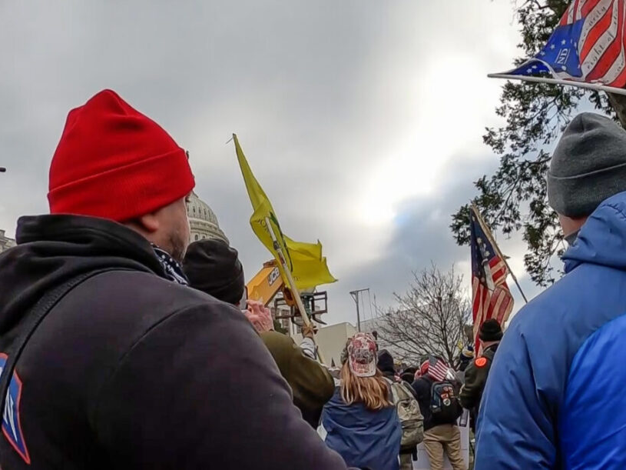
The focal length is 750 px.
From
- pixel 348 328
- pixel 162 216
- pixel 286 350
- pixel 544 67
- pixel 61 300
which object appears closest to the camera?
pixel 61 300

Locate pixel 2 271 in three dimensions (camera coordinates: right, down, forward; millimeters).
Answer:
(-615, 72, 1506)

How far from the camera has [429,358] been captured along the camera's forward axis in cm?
1196

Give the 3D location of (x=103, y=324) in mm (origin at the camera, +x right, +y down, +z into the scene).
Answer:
(-337, 143, 1217)

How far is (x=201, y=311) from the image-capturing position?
122cm

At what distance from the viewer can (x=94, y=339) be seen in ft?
3.95

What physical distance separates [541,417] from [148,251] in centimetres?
105

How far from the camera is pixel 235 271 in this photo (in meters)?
4.01

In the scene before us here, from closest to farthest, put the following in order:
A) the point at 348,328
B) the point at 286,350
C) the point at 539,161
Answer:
the point at 286,350
the point at 539,161
the point at 348,328

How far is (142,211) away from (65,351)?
0.46 m

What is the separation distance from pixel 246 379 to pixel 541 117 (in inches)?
627

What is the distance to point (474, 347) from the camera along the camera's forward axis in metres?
11.2

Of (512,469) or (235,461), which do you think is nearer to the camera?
(235,461)

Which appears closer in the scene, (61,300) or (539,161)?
(61,300)

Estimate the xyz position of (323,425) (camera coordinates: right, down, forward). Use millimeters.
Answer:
(102, 1793, 7078)

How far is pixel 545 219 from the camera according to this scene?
52.8 ft

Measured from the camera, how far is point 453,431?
10663 millimetres

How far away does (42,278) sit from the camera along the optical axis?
1.41 meters

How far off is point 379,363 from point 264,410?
9.11 metres

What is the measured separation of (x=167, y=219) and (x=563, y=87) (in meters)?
15.3

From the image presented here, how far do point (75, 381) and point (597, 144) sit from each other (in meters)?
1.73

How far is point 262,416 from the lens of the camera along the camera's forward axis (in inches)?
45.6

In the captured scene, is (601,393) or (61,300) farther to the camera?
(601,393)
